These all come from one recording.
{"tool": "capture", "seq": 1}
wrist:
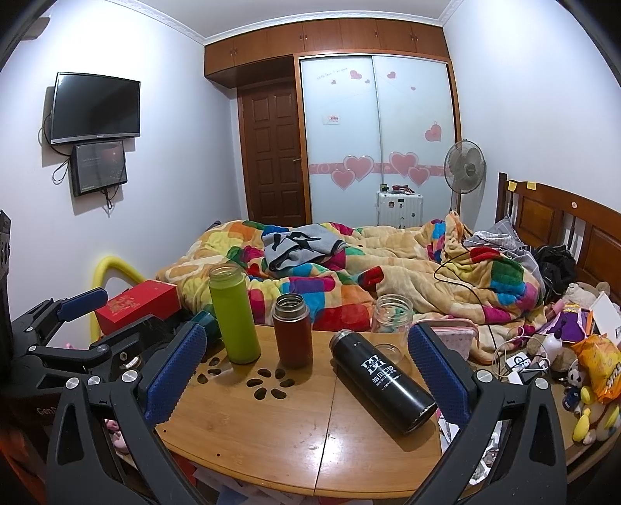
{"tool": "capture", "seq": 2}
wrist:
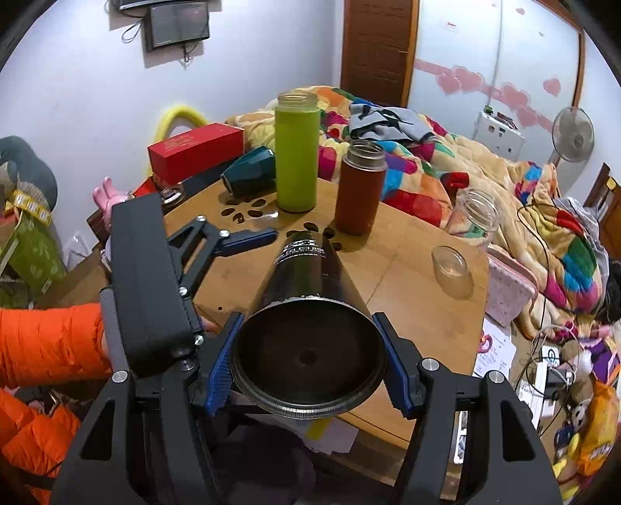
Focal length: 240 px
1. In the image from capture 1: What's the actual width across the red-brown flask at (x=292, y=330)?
about 5.8 centimeters
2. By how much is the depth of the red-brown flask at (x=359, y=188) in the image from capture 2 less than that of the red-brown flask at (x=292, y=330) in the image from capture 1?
7.0 centimeters
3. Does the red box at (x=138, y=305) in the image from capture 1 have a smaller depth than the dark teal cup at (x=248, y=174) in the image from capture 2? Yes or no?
no
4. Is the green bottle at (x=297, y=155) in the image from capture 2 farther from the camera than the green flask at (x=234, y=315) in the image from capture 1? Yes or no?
no
